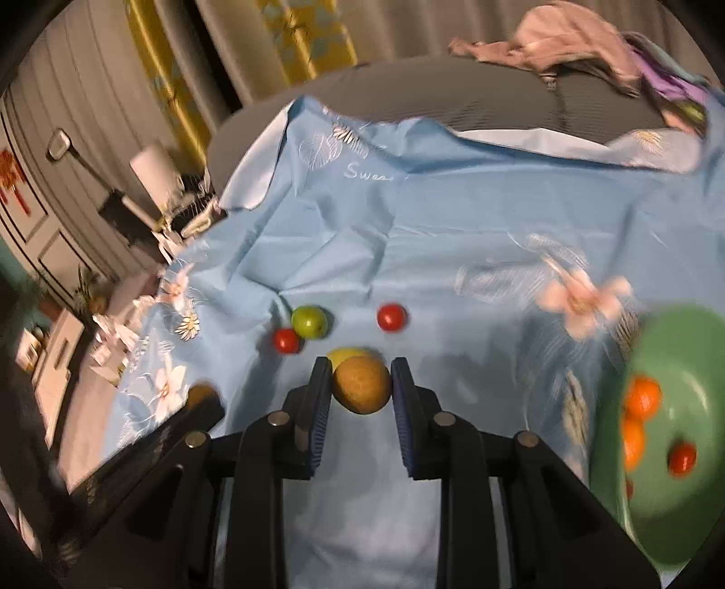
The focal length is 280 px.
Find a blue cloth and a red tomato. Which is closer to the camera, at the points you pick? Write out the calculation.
Blue cloth: at (489, 240), depth ≈ 29.4 cm
Red tomato: at (391, 316), depth ≈ 25.3 cm
Comparison: 25.3 < 29.4
Closer to the camera: red tomato
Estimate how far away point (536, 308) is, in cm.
20.6
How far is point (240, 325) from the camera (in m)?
0.285
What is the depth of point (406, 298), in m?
0.261
